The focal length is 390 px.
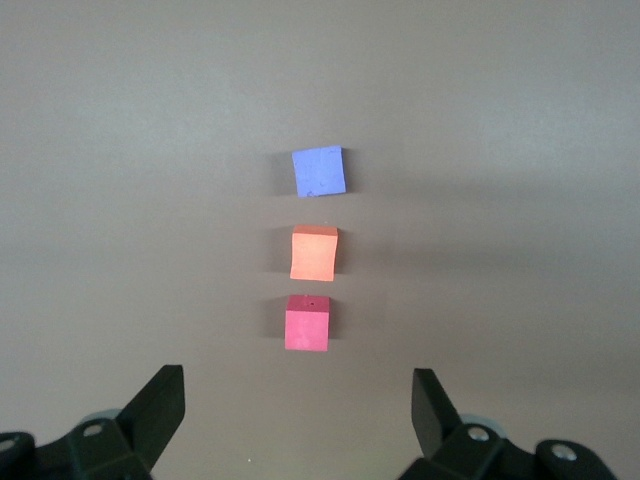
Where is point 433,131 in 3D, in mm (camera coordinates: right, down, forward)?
(153, -156, 535)

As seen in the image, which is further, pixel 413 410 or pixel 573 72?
pixel 573 72

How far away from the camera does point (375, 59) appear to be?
51.5cm

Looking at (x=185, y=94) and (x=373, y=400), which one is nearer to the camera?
(x=185, y=94)

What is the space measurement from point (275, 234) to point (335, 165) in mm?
145

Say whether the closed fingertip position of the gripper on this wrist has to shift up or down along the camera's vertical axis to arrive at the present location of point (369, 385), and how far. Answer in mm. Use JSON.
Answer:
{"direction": "down", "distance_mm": 166}

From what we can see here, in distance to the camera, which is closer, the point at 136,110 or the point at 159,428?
the point at 159,428

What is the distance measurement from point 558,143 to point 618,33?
150 millimetres

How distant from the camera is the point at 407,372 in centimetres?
61.9

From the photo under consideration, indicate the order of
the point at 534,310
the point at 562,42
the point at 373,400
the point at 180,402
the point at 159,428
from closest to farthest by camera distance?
1. the point at 159,428
2. the point at 180,402
3. the point at 562,42
4. the point at 534,310
5. the point at 373,400

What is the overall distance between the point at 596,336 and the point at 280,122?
0.583 meters

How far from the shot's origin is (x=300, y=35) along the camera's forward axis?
0.509 m

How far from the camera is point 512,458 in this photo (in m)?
0.101

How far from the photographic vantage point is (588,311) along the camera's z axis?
1.945 feet

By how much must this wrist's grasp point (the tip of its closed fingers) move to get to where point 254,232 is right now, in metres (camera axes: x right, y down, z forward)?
(-0.091, -0.080, 0.406)

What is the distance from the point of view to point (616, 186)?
54.9 cm

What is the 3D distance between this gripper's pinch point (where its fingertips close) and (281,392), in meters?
0.503

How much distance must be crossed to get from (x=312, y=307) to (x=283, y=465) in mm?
317

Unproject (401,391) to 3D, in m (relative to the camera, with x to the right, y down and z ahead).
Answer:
(0.127, 0.239, 0.628)

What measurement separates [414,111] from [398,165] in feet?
0.247

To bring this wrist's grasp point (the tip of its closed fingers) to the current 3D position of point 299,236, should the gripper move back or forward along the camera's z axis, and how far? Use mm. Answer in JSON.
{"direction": "forward", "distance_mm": 347}

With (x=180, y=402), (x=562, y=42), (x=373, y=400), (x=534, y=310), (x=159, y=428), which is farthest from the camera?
(x=373, y=400)

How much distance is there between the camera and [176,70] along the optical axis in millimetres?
520

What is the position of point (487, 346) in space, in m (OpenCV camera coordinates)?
(0.259, 0.161, 0.608)

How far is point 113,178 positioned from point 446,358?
0.572 meters

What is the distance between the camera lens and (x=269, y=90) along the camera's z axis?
0.525 meters

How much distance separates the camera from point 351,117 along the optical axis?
532mm
